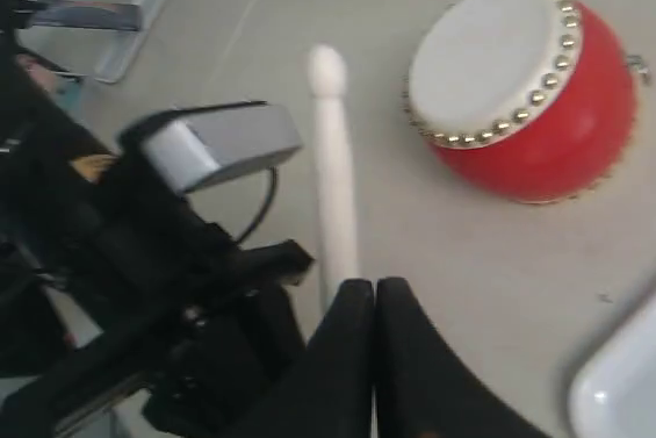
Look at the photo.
Input: Not the length, the width: how wide is the drum at [519, 94]?
a: 8.9 cm
b: 22.5 cm
c: 14.2 cm
Output: c
Input: Checking: how far is the drum at [519, 94] from my camera right now?
a: 31.1 cm
b: 55.0 cm
Output: a
